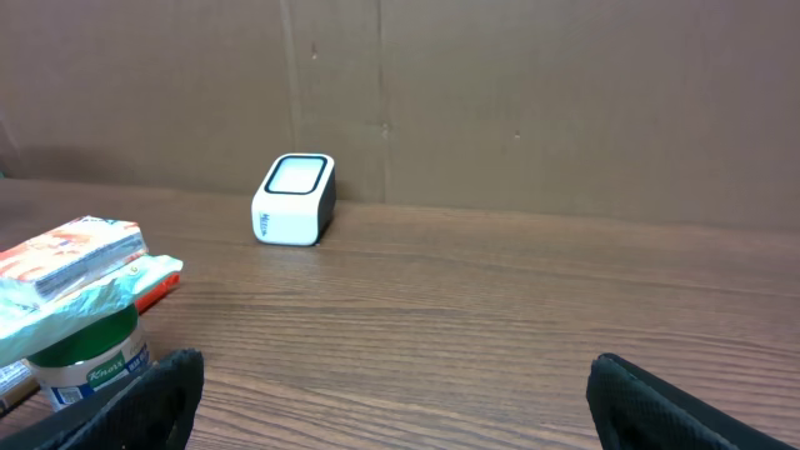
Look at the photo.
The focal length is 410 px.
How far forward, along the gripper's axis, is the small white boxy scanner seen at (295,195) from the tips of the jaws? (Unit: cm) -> Approx. 41.4 cm.
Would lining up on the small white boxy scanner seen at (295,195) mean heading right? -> no
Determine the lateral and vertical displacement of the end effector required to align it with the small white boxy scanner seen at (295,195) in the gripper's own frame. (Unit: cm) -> Left by 13.2 cm; down by 11.3 cm.
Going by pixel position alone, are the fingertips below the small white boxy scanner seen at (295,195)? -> Yes.
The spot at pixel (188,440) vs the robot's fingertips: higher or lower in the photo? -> Lower.
